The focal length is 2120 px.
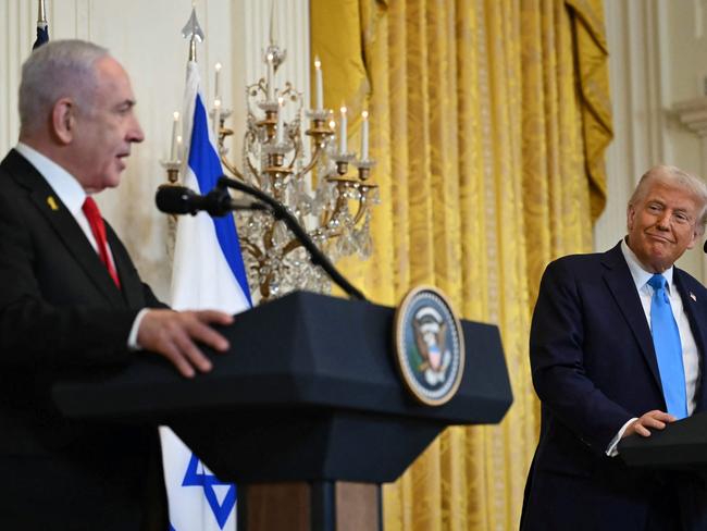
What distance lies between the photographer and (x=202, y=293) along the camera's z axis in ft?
26.7

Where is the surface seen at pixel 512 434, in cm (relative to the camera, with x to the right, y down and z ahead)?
(86, 92, 1146)

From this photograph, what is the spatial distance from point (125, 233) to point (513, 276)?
11.4ft

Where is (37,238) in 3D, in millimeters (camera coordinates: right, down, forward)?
(-575, -49, 3854)

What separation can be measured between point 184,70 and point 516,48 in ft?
10.8

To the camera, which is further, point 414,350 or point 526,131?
point 526,131

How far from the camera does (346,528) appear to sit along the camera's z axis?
357 cm

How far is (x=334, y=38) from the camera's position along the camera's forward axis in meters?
10.2

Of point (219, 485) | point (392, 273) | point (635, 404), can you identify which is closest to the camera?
point (635, 404)

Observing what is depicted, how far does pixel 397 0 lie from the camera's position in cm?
1086

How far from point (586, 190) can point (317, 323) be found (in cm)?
936

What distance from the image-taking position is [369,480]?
3.73 m

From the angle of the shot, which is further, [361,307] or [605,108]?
[605,108]

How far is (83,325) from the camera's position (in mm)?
3525

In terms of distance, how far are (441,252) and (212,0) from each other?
208 centimetres

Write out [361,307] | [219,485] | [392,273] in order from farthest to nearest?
[392,273] → [219,485] → [361,307]

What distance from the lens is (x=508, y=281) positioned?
11.5 meters

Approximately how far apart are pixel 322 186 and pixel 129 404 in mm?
5308

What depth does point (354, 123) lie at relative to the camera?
10.1 metres

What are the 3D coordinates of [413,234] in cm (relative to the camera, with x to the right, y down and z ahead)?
(31, -16, 1084)

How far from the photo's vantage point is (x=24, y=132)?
4092 mm

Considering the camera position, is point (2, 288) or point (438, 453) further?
point (438, 453)

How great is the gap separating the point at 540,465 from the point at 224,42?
3630 mm
